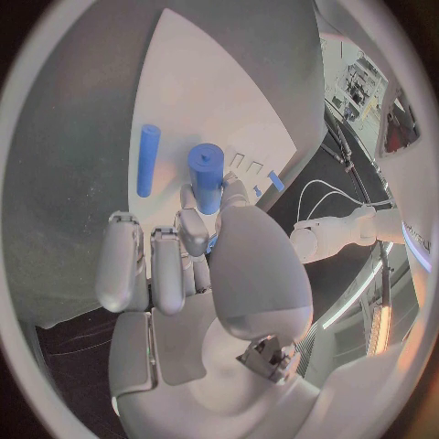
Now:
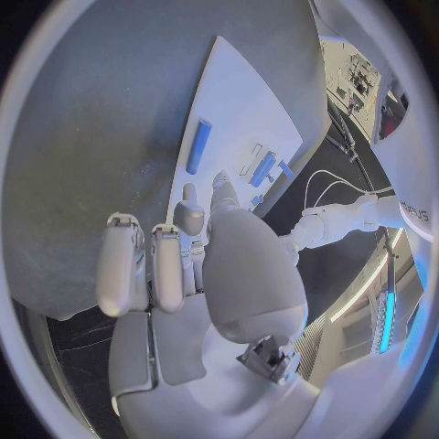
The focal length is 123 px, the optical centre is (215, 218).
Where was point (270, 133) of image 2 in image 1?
[256, 140]
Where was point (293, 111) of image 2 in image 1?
[285, 114]
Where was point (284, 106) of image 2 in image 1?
[274, 107]
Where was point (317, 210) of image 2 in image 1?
[311, 224]
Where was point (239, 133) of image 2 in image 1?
[210, 139]
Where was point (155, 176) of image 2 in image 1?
[104, 198]
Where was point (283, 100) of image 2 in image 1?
[272, 99]
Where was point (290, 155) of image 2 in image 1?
[282, 164]
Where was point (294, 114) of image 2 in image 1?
[287, 119]
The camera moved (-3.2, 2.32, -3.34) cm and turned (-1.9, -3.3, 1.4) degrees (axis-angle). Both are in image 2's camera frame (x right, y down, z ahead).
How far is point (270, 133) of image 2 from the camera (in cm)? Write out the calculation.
In image 1: (256, 140)
Lens distortion: too large to triangulate
Depth ≈ 19.1 cm
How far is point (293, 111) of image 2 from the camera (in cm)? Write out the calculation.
In image 1: (285, 114)
Lens distortion: too large to triangulate
Depth ≈ 18.0 cm
